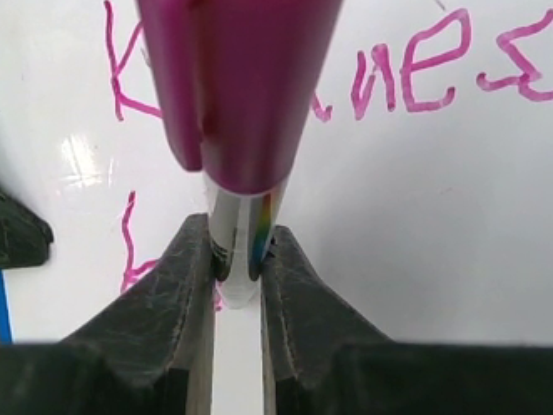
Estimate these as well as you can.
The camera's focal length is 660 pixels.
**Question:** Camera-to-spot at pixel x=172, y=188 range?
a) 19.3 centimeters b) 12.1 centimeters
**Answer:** a)

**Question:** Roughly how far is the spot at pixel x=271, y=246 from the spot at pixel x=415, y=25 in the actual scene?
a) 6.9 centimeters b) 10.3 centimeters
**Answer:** a)

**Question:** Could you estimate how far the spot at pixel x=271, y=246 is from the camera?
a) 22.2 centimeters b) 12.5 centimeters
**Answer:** b)

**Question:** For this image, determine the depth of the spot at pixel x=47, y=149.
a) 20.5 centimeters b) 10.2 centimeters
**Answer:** a)

